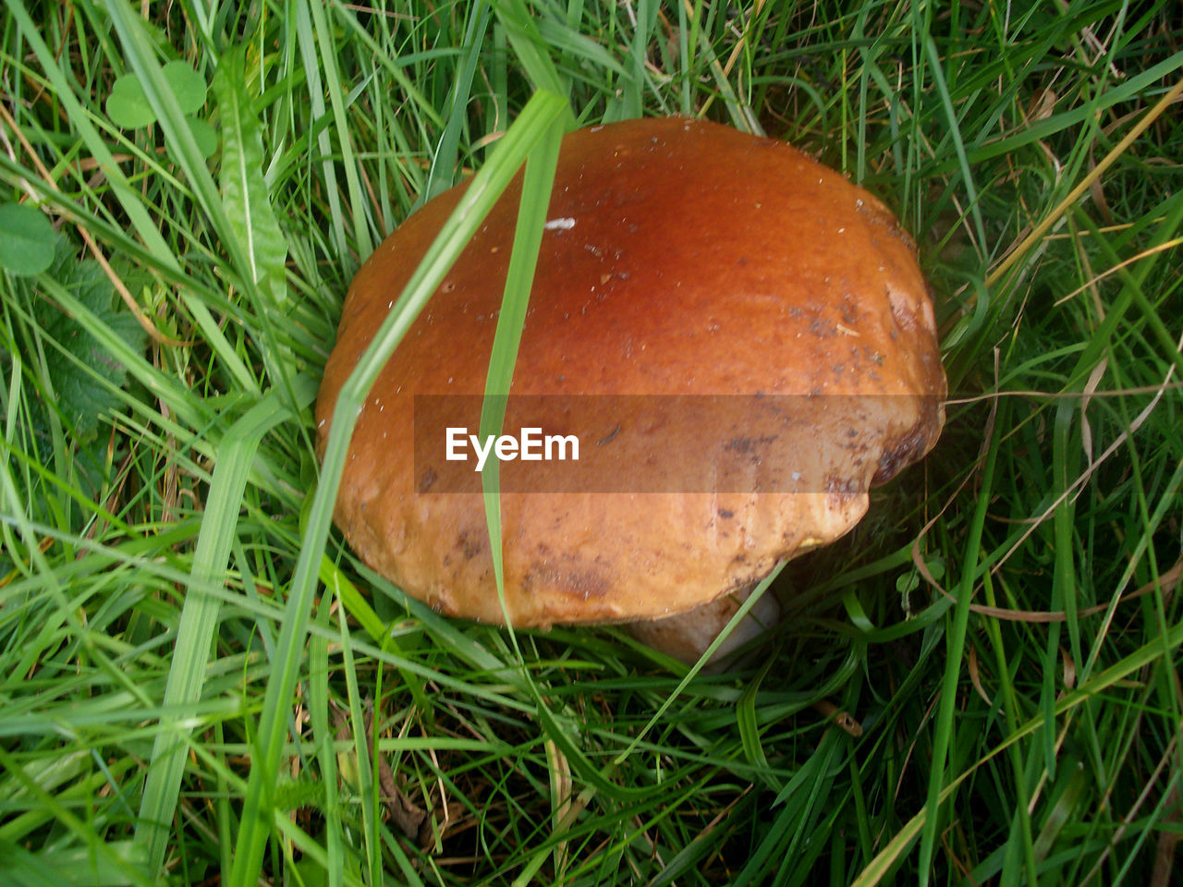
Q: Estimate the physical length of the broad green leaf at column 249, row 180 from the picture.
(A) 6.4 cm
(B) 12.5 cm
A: A
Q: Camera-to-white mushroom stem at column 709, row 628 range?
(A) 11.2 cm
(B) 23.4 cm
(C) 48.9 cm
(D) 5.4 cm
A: B
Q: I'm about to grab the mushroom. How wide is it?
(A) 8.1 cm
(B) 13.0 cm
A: B
